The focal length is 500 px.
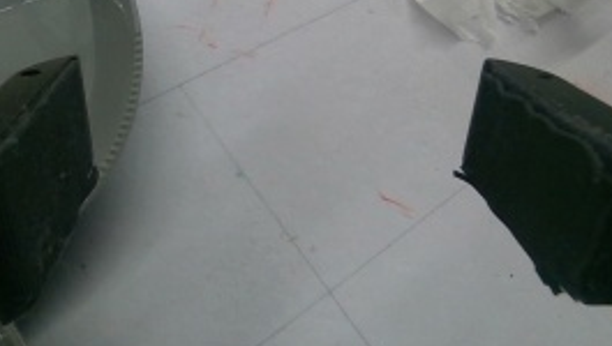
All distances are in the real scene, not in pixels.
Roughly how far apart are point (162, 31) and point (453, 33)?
127 mm

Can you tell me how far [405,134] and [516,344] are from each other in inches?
3.09

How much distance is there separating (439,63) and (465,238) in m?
0.077

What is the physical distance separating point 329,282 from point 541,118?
94 millimetres

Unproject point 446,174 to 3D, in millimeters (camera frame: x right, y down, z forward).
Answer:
(51, 0, 193)

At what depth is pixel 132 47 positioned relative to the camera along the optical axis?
17.5cm

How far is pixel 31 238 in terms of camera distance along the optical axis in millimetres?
74

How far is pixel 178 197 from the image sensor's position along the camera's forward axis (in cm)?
16.4

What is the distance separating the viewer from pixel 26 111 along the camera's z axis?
0.244ft

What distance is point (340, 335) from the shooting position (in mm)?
158

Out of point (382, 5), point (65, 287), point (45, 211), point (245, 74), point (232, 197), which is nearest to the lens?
point (45, 211)

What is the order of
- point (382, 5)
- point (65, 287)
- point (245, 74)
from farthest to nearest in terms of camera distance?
point (382, 5) > point (245, 74) > point (65, 287)

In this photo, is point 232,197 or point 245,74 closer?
point 232,197

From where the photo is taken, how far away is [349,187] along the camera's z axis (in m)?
0.181

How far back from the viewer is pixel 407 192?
0.186 metres

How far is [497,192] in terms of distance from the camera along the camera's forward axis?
0.099 metres

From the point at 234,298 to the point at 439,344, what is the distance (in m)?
0.065

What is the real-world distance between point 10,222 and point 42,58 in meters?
0.127

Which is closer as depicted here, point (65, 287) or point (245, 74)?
point (65, 287)

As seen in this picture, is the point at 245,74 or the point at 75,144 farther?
the point at 245,74

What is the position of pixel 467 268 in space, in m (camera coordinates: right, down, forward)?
(0.054, 0.032, 0.179)

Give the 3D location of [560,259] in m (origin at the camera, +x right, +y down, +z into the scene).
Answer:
(0.041, 0.014, 0.087)

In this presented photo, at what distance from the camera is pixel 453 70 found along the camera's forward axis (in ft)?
0.710
